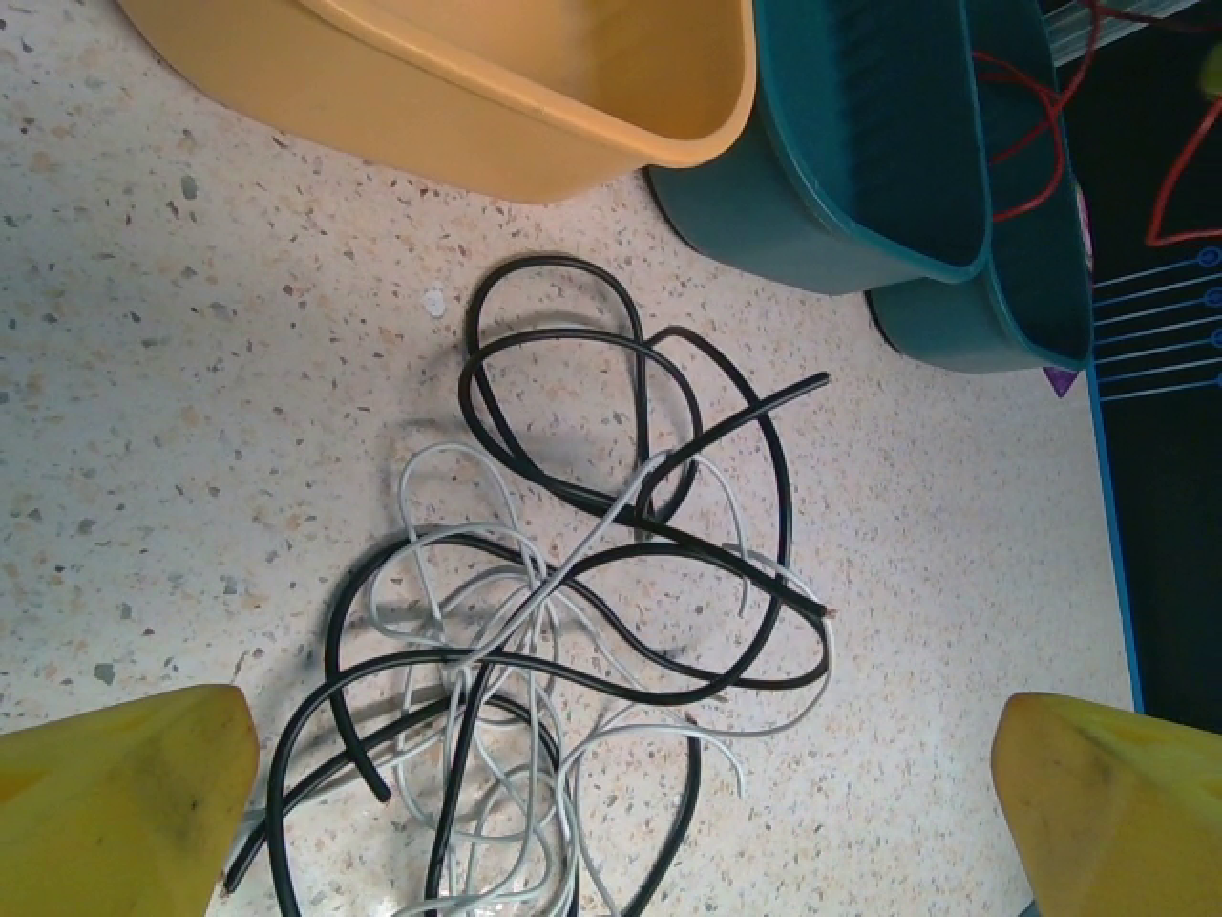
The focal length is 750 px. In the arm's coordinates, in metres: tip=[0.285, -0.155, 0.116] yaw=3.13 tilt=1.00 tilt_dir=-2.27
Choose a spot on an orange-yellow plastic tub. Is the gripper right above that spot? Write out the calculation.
Orange-yellow plastic tub: pixel (520, 100)
Spot straight below the gripper: (309, 685)
Gap right in the picture ≈ 0.007 m
Gap up in the picture ≈ 0.117 m
Picture right, in the arm's axes = (cos(yaw), sin(yaw)) = (cos(3.13), sin(3.13)) = (-1.000, 0.012)
Picture up, in the arm's axes = (-sin(yaw), cos(yaw)) = (-0.012, -1.000)
Move = gap right * picture right + gap up * picture up = 0.007 * (-1.000, 0.012) + 0.117 * (-0.012, -1.000) = (-0.008, -0.117) m
New position = tip + move = (0.285, -0.155) + (-0.008, -0.117) = (0.277, -0.272) m
Distance to move = sqrt((-0.008)^2 + (-0.117)^2) = 0.117 m
Lined up (within 0.02 m)? 0.117 >= 0.02, so no
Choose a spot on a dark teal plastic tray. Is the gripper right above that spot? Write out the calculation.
Dark teal plastic tray: pixel (850, 186)
Spot straight below the gripper: (309, 685)
Gap right in the picture ≈ 0.236 m
Gap up in the picture ≈ 0.224 m
Picture right, in the arm's axes = (cos(yaw), sin(yaw)) = (cos(3.13), sin(3.13)) = (-1.000, 0.012)
Picture up, in the arm's axes = (-sin(yaw), cos(yaw)) = (-0.012, -1.000)
Move = gap right * picture right + gap up * picture up = 0.236 * (-1.000, 0.012) + 0.224 * (-0.012, -1.000) = (-0.239, -0.221) m
New position = tip + move = (0.285, -0.155) + (-0.239, -0.221) = (0.046, -0.376) m
Distance to move = sqrt((-0.239)^2 + (-0.221)^2) = 0.326 m
Lined up (within 0.02 m)? 0.326 >= 0.02, so no
